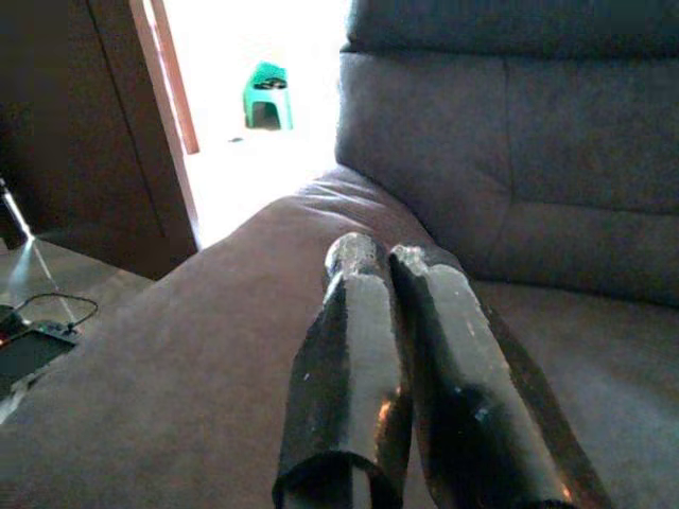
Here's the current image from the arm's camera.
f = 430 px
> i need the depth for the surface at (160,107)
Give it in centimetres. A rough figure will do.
99 cm.
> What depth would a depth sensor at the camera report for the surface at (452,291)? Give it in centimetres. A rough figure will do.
7 cm.
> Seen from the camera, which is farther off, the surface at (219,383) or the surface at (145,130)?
The surface at (145,130).
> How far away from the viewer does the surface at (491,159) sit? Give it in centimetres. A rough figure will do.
58 cm.
